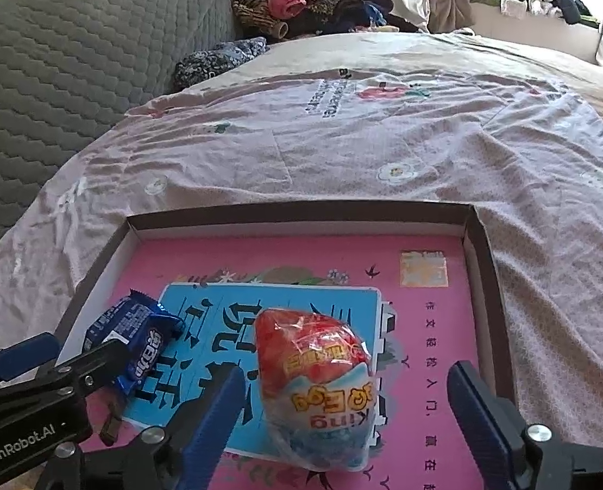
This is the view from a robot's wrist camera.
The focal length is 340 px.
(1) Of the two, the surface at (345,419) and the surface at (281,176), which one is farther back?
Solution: The surface at (281,176).
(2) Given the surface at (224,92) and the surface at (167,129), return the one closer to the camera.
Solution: The surface at (167,129).
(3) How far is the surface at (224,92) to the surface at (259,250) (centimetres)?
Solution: 49.6 cm.
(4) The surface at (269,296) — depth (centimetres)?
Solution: 22.5 cm.
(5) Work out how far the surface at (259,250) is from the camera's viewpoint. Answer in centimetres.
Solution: 25.9 cm.
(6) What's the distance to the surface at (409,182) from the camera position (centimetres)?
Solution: 27.8 cm.
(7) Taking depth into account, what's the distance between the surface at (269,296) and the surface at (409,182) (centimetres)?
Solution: 15.6 cm.
